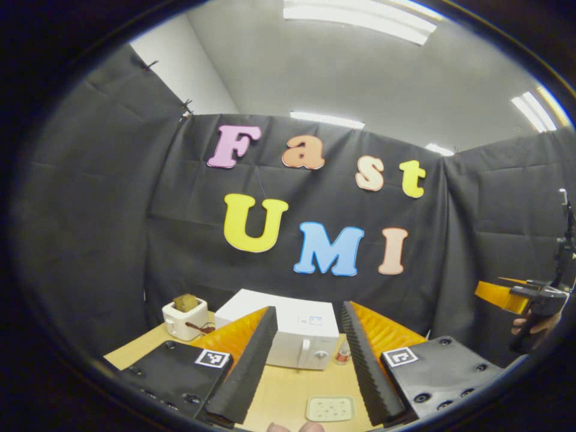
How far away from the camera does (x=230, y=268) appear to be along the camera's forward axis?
99.8 cm

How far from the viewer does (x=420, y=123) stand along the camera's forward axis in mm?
2153

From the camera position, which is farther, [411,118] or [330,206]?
[411,118]

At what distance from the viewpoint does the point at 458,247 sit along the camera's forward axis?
31.33 inches

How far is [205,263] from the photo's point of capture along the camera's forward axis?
98.2cm

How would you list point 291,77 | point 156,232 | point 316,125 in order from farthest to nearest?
point 291,77, point 316,125, point 156,232

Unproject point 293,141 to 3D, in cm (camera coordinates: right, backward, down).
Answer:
(2.2, -107.9, -51.3)

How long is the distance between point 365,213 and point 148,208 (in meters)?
1.315

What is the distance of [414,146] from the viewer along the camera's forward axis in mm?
1069

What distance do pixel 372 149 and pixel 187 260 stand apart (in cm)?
136.9

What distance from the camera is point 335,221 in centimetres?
104.4

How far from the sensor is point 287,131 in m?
1.115

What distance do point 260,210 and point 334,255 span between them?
0.504 meters

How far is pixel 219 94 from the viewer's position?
2337 mm

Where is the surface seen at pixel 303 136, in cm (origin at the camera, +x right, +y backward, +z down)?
(8.8, -109.5, -56.2)

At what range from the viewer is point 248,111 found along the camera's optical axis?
3.196 metres

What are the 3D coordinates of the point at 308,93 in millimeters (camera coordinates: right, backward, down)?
(265, -2457, -2212)

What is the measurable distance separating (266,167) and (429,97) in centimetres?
256.1

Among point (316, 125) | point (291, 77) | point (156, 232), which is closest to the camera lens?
point (156, 232)

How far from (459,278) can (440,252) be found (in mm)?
272

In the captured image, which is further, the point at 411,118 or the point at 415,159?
the point at 411,118

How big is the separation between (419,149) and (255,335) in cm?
150.6
